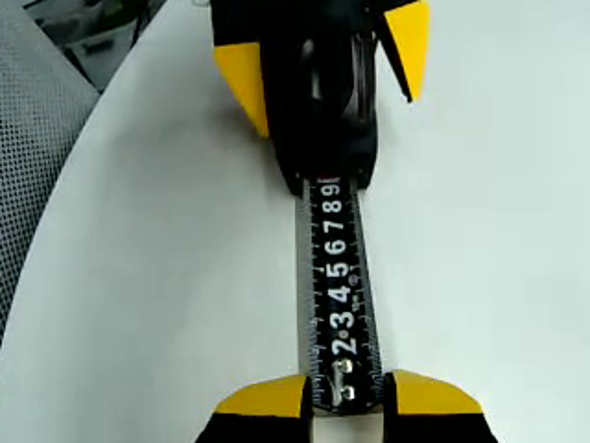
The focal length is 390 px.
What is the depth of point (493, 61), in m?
0.256
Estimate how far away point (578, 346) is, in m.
0.127
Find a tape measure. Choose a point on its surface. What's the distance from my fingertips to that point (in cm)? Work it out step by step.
Where the fingertips would meet: pixel (360, 360), depth ≈ 12.5 cm
Tape measure: pixel (342, 353), depth ≈ 12.2 cm
Forward = object depth - fingertip depth = 12.2 - 12.5 = -0.3 cm
Right of the fingertips ≈ -0.6 cm
Down from the fingertips ≈ -0.4 cm
Distance = √(forward² + right² + down²) = √((-0.3)² + (-0.6)² + (-0.4)²) = 0.8 cm
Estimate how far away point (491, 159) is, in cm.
19.4
